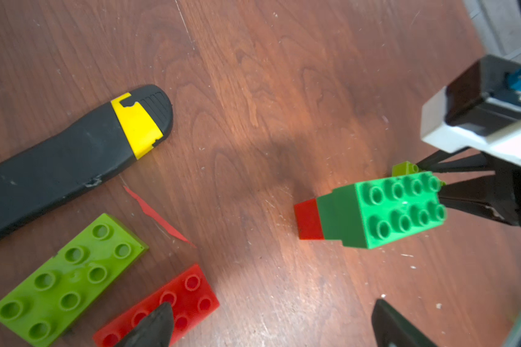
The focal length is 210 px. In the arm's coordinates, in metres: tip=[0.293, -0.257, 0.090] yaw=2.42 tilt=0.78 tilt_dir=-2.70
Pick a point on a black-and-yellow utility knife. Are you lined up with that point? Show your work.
Black-and-yellow utility knife: pixel (64, 165)
Spot straight below the gripper: (239, 279)
Offset right in the picture ≈ -0.114 m
Offset up in the picture ≈ 0.070 m
Picture right, in the arm's axes = (cos(yaw), sin(yaw)) = (cos(2.42), sin(2.42)) = (-0.751, 0.661)
Picture up, in the arm's axes = (-sin(yaw), cos(yaw)) = (-0.661, -0.751)
Move = offset right * picture right + offset up * picture up = -0.114 * (-0.751, 0.661) + 0.070 * (-0.661, -0.751) = (0.039, -0.128) m
Target = tip + move = (0.293, -0.257) + (0.039, -0.128) = (0.332, -0.385) m
Length of the move = sqrt(0.039^2 + (-0.128)^2) = 0.134 m
Lined up (within 0.02 m)? 0.134 >= 0.02, so no
